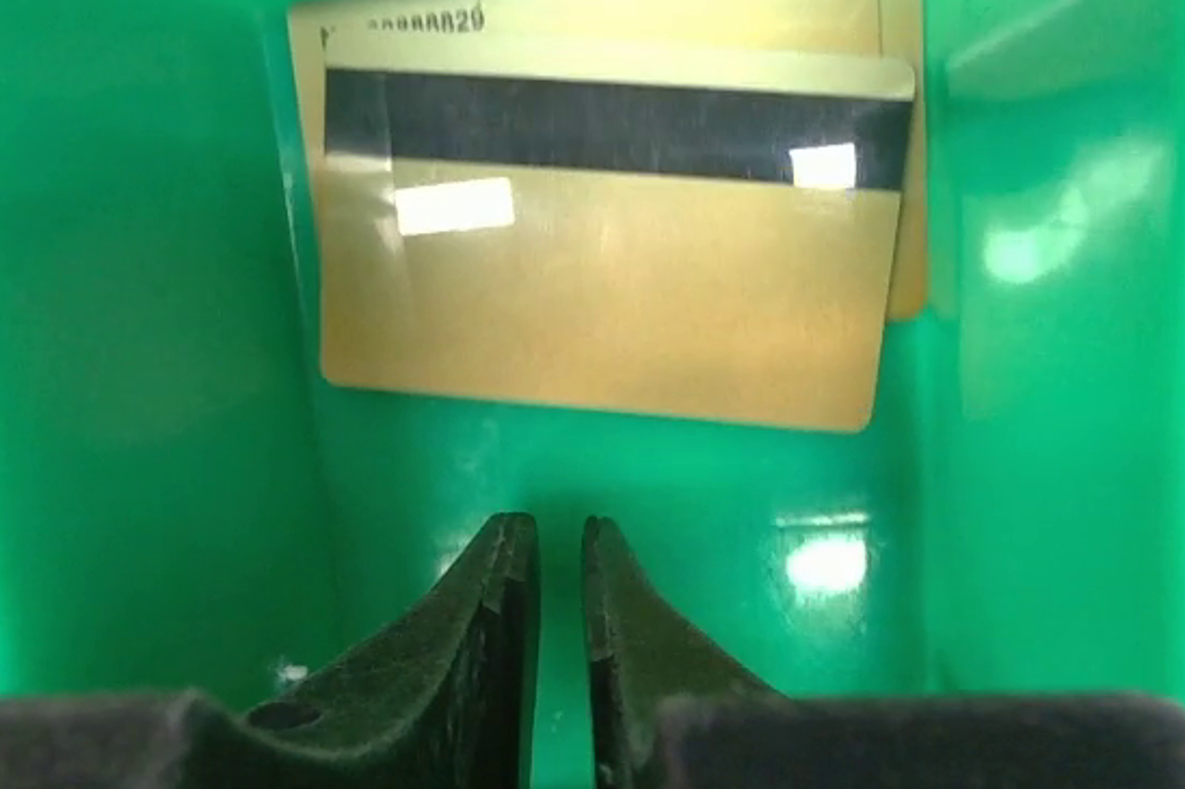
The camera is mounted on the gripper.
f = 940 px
- the gold card located at (608,206) est. width: 0.054 m
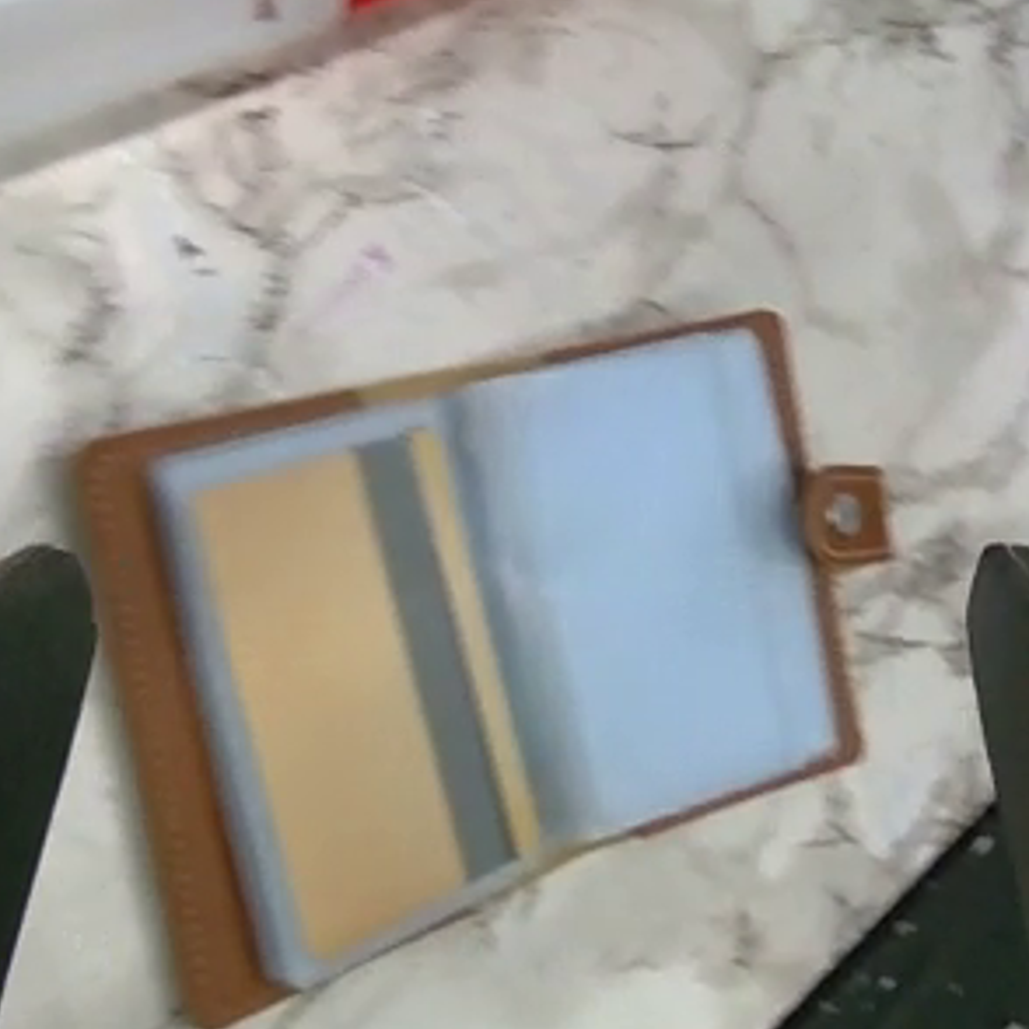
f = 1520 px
- the card holder located at (446,572) est. width: 0.099 m
